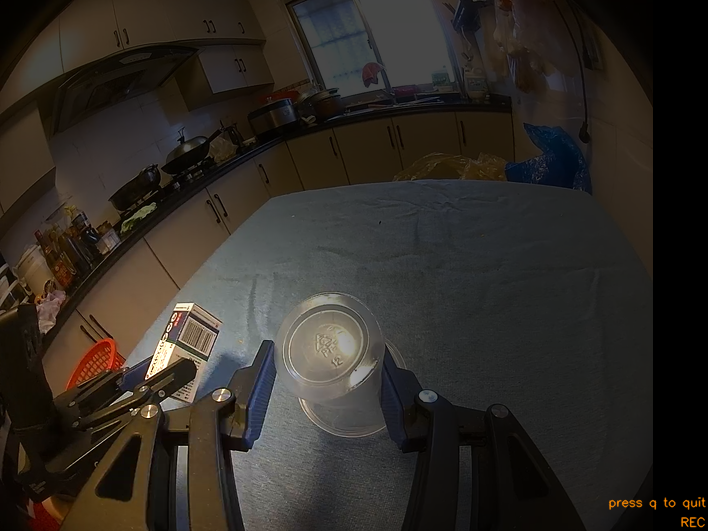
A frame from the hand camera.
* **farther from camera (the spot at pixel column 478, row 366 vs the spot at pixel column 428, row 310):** spot at pixel column 428, row 310
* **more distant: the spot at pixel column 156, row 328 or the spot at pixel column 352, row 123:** spot at pixel column 352, row 123
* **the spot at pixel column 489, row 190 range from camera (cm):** 32.0
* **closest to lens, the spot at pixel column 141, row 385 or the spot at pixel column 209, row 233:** spot at pixel column 141, row 385
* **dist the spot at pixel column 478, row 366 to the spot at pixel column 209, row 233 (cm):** 115.3
